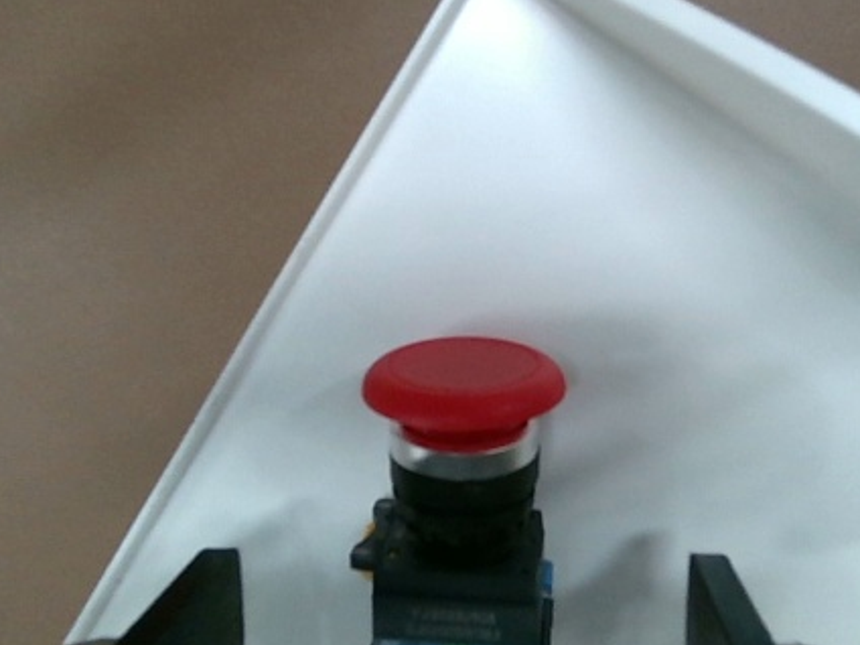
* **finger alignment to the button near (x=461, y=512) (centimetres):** left: 0.1 / up: 1.9
